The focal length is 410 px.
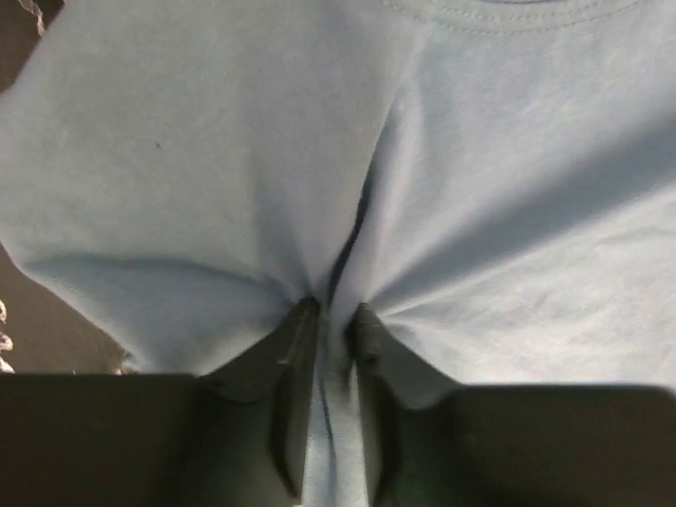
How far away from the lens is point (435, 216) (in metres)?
0.14

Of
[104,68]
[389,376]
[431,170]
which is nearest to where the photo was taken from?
[389,376]

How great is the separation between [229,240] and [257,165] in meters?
0.03

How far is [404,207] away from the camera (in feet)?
0.43

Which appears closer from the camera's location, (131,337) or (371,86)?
(371,86)

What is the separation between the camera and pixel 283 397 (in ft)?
0.24

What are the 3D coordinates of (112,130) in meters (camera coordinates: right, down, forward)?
(-0.063, -0.035, 0.113)

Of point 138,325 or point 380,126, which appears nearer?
point 380,126

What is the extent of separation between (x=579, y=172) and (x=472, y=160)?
0.04m

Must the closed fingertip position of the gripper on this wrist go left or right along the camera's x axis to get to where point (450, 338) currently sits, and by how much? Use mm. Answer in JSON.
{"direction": "right", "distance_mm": 46}

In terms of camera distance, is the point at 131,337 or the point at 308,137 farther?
the point at 131,337

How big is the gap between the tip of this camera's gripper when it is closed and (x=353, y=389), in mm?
34

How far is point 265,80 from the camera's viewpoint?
11.0 cm

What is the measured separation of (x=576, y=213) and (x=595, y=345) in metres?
0.07

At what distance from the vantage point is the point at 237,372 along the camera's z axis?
0.263 ft

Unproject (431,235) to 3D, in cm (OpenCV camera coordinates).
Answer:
(3.1, -0.8, 13.9)

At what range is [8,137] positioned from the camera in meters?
0.11

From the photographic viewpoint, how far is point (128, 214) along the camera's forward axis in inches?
4.96

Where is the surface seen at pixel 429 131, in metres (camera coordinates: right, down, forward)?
(0.027, -0.037, 0.122)

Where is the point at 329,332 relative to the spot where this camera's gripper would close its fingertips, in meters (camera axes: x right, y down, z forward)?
(-0.002, 0.008, 0.000)

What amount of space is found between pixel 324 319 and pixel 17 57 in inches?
4.48

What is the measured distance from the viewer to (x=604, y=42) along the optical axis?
4.50 inches

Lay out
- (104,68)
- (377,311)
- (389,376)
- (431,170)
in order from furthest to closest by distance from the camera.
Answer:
(377,311) > (431,170) > (104,68) > (389,376)

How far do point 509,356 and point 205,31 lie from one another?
0.16 meters

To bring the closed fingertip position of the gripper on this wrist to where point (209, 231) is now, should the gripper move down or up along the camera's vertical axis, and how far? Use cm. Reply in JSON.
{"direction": "up", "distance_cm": 2.7}

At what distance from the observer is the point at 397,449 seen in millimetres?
54

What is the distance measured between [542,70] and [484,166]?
31 millimetres
